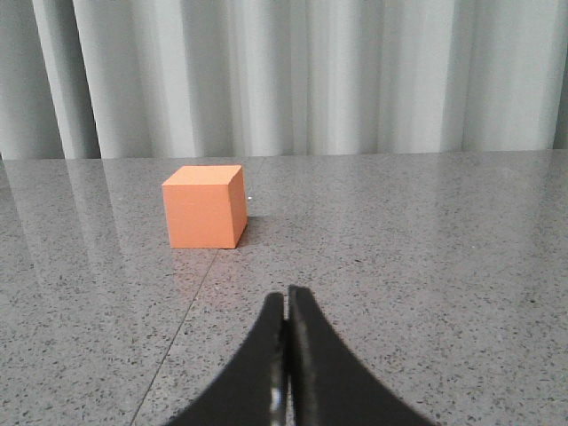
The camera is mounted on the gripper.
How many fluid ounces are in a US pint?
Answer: 16 fluid ounces.
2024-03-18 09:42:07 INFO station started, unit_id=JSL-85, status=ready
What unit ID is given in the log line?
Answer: The unit ID is JSL-85.
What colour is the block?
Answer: Orange.
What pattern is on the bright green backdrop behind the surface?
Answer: The backdrop isn't bright green; it's pale grey with vertical folds or ridges.
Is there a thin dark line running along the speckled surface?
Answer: Yes, there is.
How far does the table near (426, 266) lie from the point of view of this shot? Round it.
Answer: 14in
